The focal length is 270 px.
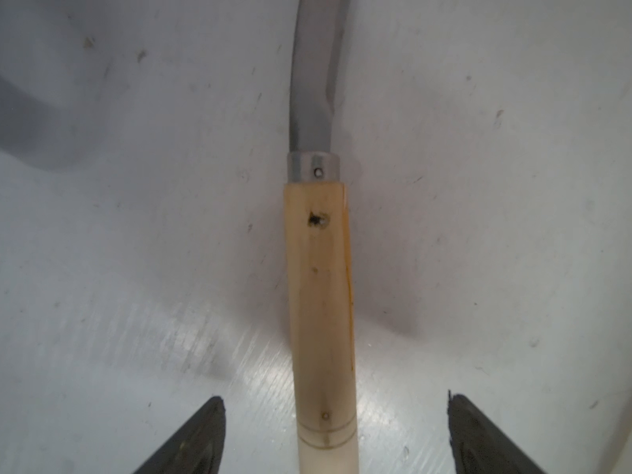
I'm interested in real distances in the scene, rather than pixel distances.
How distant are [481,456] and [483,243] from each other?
0.071m

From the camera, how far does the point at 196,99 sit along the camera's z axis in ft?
0.309

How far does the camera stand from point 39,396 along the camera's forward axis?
10.1 cm

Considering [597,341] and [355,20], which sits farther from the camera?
[597,341]

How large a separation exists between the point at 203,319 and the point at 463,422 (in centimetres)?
9.6

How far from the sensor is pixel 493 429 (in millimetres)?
68

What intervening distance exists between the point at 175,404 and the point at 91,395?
0.031 m

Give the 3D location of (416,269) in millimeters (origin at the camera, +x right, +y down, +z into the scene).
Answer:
(42, 13, 107)

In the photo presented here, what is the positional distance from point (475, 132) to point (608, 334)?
11.2cm

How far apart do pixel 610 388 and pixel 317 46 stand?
0.641 ft

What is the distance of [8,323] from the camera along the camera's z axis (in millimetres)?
97

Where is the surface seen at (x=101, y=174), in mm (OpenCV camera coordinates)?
(-73, -20, 94)

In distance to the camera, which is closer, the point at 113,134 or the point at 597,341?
the point at 113,134

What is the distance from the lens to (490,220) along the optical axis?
10.8cm

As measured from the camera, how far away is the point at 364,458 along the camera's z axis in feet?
0.382

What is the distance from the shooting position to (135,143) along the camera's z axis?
9.4 centimetres

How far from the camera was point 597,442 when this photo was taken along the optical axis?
0.126 m

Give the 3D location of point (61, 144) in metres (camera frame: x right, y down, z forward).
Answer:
(-0.083, -0.028, 0.091)

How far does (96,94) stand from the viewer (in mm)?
91

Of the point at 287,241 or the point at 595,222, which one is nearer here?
the point at 287,241

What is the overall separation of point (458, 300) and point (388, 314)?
0.031 metres
